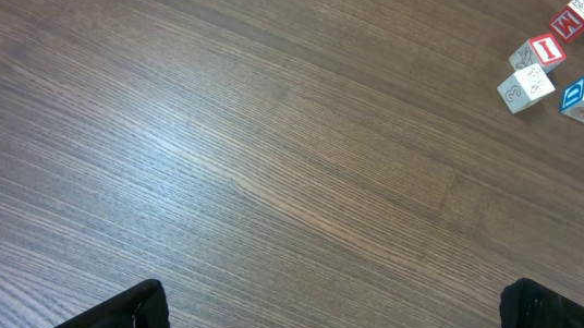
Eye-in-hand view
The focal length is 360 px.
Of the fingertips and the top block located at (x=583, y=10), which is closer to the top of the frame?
the top block located at (x=583, y=10)
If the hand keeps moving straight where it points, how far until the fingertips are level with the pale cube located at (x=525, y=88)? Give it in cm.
24.4 centimeters
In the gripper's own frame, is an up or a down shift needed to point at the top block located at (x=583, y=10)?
up
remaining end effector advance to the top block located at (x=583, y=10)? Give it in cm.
31.6 centimeters
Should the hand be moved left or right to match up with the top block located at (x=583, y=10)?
right
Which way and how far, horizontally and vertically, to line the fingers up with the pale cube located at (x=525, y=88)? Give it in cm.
16.4 centimeters right / 0.2 centimeters up
